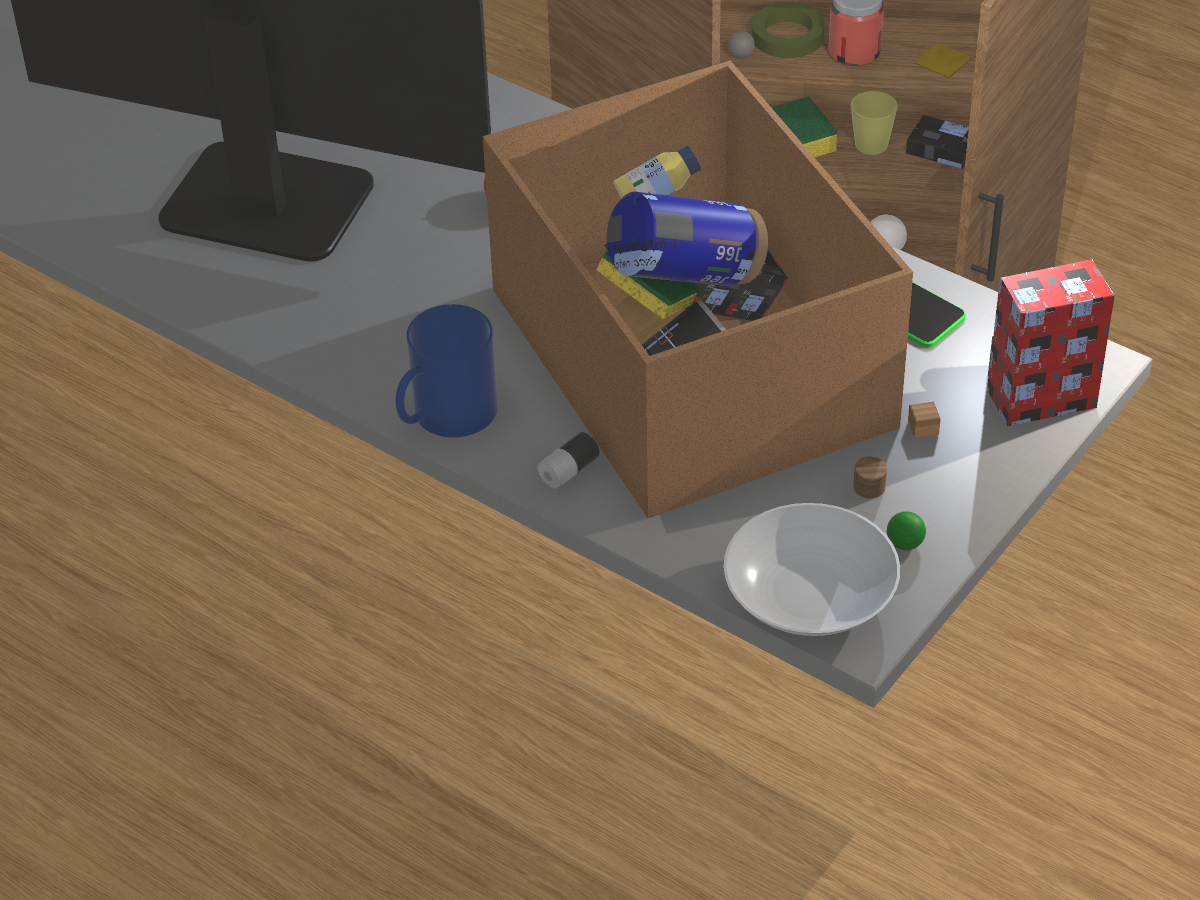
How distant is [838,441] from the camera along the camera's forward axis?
106.73 inches

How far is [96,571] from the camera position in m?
3.73

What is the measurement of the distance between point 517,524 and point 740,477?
113.9cm

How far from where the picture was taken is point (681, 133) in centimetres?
287.4

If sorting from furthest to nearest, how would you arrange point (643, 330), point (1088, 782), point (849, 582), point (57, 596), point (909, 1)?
point (909, 1)
point (57, 596)
point (1088, 782)
point (643, 330)
point (849, 582)

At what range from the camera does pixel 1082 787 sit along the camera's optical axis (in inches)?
134.56

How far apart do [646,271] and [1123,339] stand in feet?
5.30

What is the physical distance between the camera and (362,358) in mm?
2838

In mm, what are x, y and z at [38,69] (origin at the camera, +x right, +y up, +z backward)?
(-657, 445, -3000)

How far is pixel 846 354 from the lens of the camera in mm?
2624

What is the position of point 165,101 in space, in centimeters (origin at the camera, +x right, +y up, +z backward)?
(-50.3, 40.3, -296.7)

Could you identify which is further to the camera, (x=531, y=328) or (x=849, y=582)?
(x=531, y=328)

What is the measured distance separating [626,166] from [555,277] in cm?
24.5

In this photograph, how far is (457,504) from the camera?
3814 millimetres

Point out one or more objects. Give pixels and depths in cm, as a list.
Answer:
- cylinder (870,477): 264.9 cm
- bottle (660,174): 274.3 cm

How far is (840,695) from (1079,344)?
38.75 inches

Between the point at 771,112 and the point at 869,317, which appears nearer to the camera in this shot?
the point at 869,317

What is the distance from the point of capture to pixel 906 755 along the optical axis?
346.2 cm
